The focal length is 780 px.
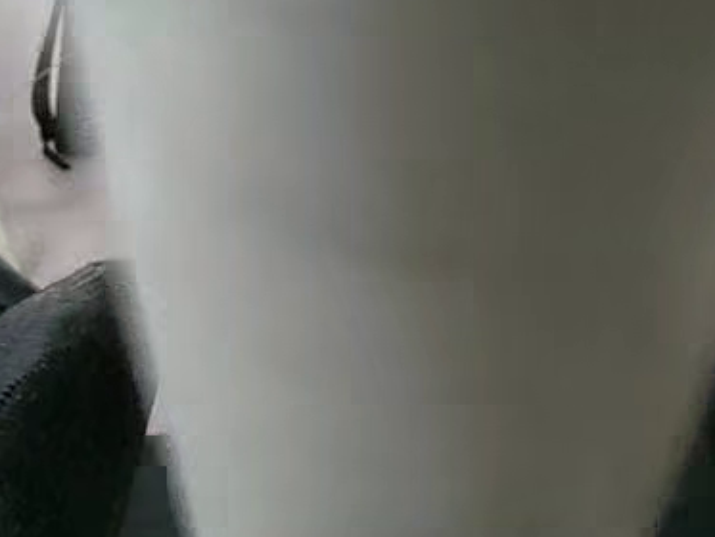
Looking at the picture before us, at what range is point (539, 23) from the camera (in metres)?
0.04

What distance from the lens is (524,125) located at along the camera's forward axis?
4.2cm

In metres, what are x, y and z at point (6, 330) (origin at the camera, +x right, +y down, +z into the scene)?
(-0.032, 0.006, 0.071)

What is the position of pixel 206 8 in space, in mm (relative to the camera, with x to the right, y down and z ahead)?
(-8, -14, 43)

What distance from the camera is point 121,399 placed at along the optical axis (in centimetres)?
7.6

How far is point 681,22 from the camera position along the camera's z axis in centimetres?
3.9

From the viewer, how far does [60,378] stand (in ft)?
0.22

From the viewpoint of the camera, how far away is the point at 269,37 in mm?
42

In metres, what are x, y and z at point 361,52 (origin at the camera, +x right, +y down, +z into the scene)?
(0.000, -0.011, 0.040)

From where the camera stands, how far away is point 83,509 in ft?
0.23

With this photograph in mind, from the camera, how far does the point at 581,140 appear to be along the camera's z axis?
4.2 cm

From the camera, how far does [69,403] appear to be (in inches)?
2.70
